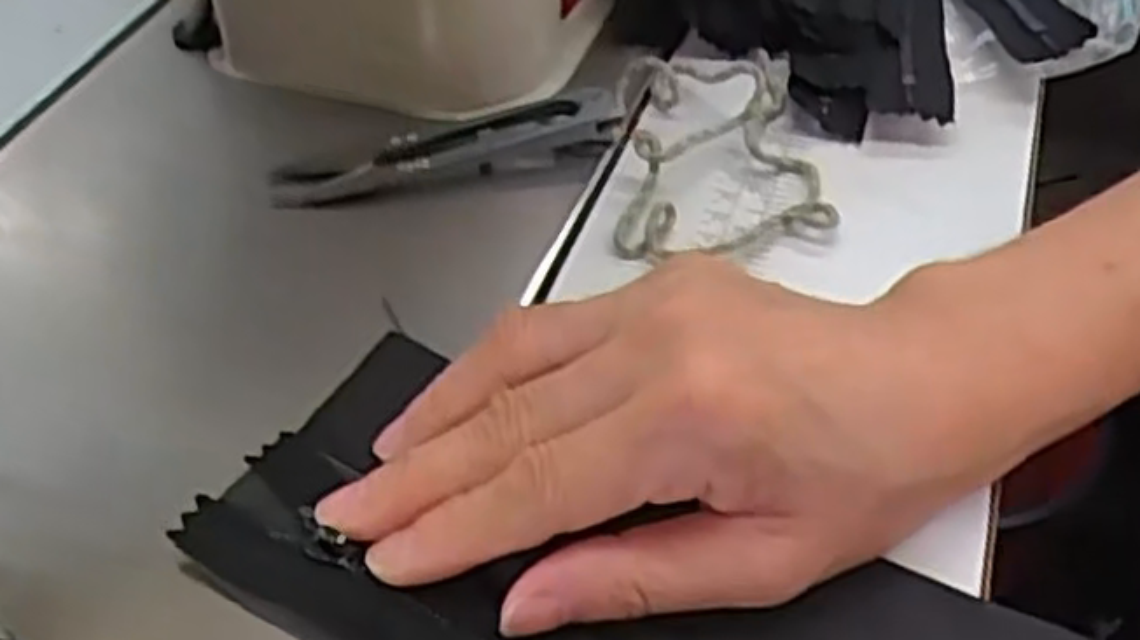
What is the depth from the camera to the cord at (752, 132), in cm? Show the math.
Opposite edges: (617, 221), (839, 221)
Actual size parallel to the image plane: about 6.7 cm
Apparent size = 839 - 617 = 222 px
Focal length: about 1220 px
Distance from the camera = focal length * actual size / apparent size = 1220 * 6.7 / 222 = 36.8 cm
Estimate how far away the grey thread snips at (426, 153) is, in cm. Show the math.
Opposite edges: (271, 197), (619, 108)
Actual size parallel to the image plane: about 10.7 cm
Apparent size = sqrt((619 - 271)^2 + (197 - 108)^2) = 359 px
Distance from the camera = focal length * actual size / apparent size = 1220 * 10.7 / 359 = 36.4 cm
